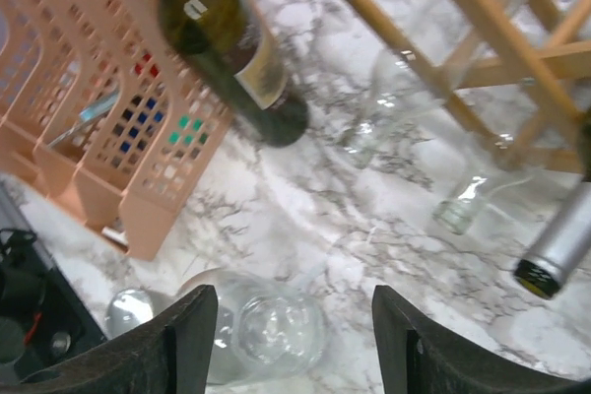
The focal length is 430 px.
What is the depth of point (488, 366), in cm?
7.7
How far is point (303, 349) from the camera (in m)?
0.370
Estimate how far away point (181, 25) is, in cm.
32.3
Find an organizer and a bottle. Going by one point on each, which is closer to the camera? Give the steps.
Organizer: pixel (87, 56), depth ≈ 50.5 cm
Bottle: pixel (218, 34), depth ≈ 33.0 cm
Compare the depths: 33.0 < 50.5
Closer to the camera: bottle
